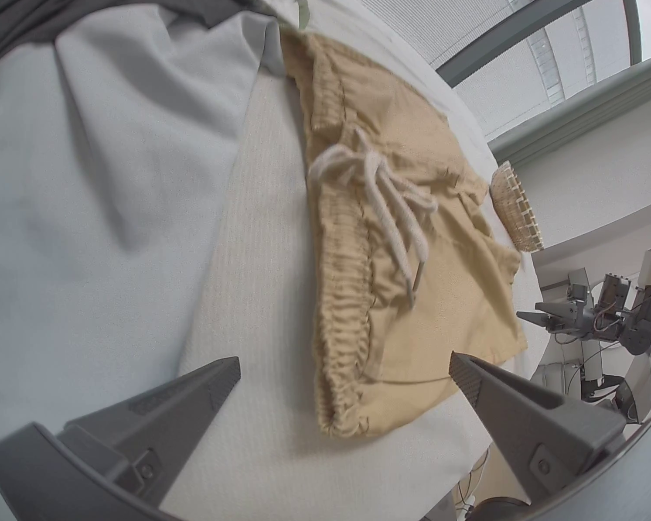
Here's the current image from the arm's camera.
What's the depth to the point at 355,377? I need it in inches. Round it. 4
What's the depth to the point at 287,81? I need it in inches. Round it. 7
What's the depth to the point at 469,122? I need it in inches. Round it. 33
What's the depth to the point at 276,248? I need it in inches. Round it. 5
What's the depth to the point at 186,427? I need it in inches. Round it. 2
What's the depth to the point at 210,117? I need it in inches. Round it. 4
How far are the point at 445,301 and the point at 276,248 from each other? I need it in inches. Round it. 7
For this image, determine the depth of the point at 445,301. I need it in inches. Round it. 8
